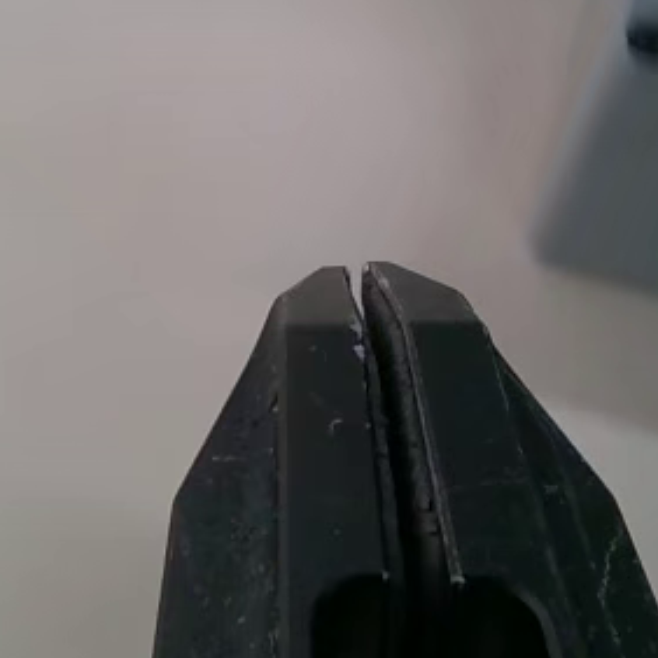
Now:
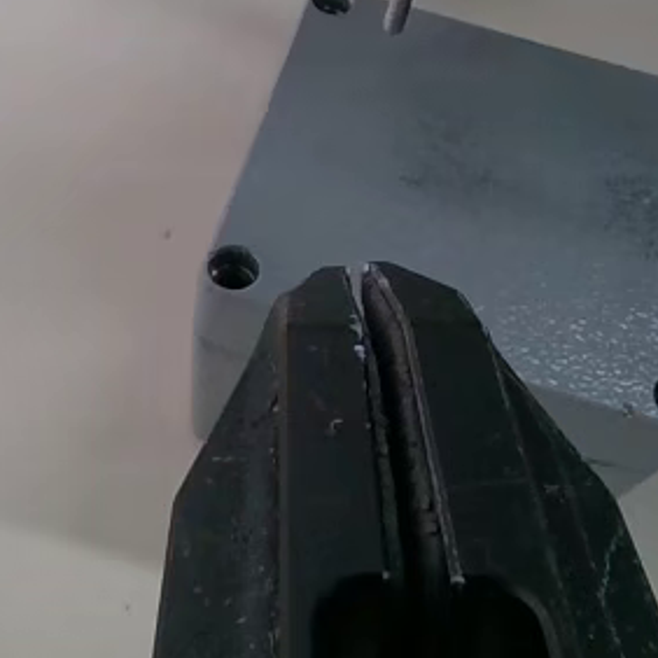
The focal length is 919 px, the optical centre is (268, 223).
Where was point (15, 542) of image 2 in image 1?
hidden
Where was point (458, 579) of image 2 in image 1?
on the gripper
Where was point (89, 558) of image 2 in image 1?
hidden
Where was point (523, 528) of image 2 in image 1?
on the gripper
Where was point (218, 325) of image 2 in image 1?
[623, 81]
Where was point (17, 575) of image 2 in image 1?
hidden
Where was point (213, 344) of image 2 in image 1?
[612, 104]
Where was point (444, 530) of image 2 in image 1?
on the gripper
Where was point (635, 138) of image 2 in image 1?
out of view
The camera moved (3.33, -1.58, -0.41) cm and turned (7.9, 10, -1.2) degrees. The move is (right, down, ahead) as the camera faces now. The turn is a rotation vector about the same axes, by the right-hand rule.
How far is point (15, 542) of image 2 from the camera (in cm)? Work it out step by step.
Match in image 1: hidden, so can't triangulate
Depth by eye ≈ 15.5 cm
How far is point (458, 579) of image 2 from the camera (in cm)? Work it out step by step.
Match in image 1: it moves with the camera, so can't triangulate
Depth by eye ≈ 5.6 cm
